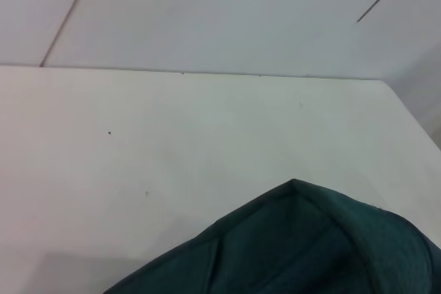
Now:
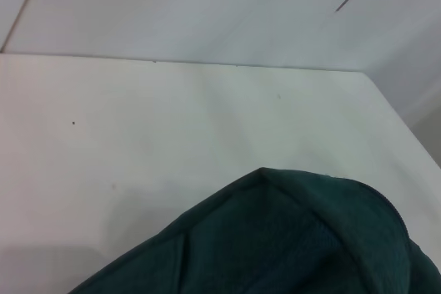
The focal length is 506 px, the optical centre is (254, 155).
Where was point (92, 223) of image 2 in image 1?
[128, 228]
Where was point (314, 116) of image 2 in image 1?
[335, 124]
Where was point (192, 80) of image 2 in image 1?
[217, 90]
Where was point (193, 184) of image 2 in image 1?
[221, 190]
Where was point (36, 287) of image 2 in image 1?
[79, 288]
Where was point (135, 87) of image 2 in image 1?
[165, 98]
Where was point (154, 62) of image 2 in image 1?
[182, 73]
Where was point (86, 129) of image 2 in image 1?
[120, 139]
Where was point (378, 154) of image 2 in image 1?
[399, 162]
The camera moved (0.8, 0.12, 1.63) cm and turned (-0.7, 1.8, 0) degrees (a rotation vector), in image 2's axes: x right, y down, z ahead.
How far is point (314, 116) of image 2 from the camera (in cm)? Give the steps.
In image 1: (335, 124)
Lens distortion: small
With the camera's turn undone = (335, 124) rotated by (0.7, -1.8, 0) degrees = (319, 118)
Disparity in x = 319 - 314 = 5 px, too small to triangulate
Estimated depth ≈ 67.6 cm
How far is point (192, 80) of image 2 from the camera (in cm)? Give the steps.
In image 1: (217, 90)
Lens distortion: small
With the camera's turn undone = (217, 90) rotated by (0.7, -1.8, 0) degrees = (201, 84)
Disparity in x = 201 - 192 = 9 px, too small to triangulate
Estimated depth ≈ 53.2 cm
